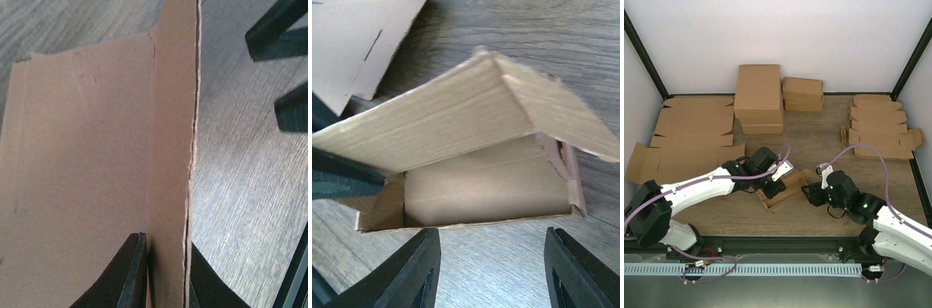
**Question:** How far away does the slant at (476, 119) sit from the point where this was shot (mm)? Roughly is fine.
**Answer:** ~86 mm

**Question:** how far left or right do the fingers have to go to be in line with the slant at (476, 119)
(Unit: mm) Roughly is fine.
**Answer:** Left 6 mm

